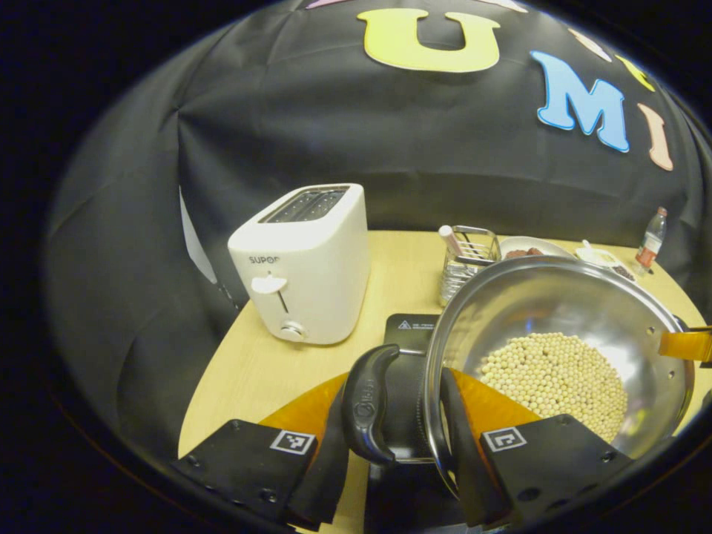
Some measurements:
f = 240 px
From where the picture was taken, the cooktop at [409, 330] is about 243 millimeters away.
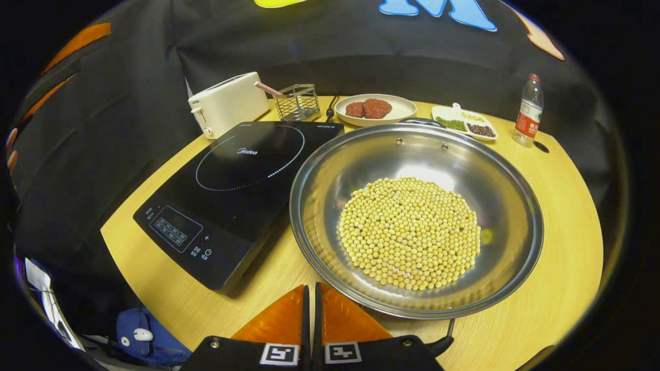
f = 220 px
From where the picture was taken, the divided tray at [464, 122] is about 435 millimeters away.
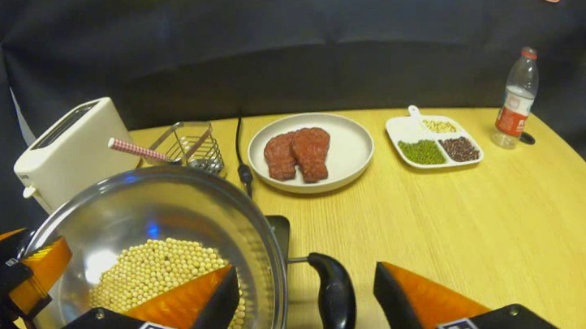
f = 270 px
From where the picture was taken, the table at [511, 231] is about 252 millimeters away.
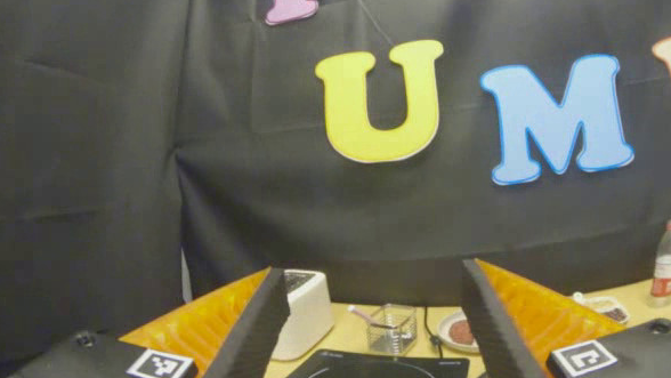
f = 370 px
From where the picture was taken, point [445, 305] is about 921 millimeters away.
